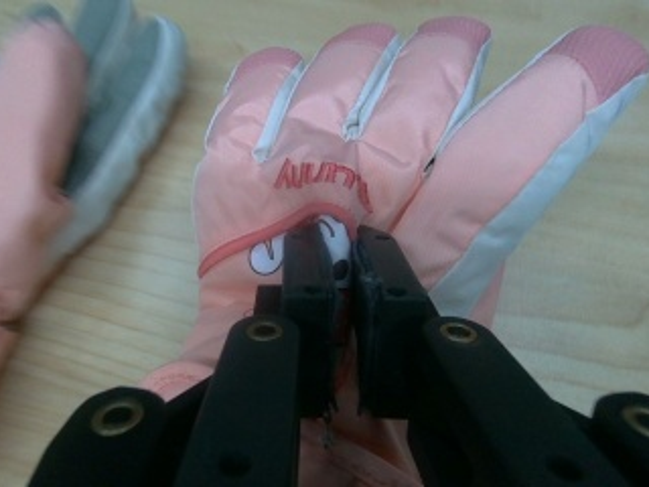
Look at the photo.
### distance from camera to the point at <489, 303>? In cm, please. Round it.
It's roughly 14 centimetres from the lens.

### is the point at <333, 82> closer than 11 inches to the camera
yes

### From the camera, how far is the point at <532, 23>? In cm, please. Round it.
Its depth is about 24 centimetres.

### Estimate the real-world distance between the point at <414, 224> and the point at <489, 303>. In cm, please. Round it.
roughly 5 centimetres

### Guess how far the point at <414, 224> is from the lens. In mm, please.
109 millimetres from the camera.

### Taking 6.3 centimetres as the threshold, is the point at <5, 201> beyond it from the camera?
yes

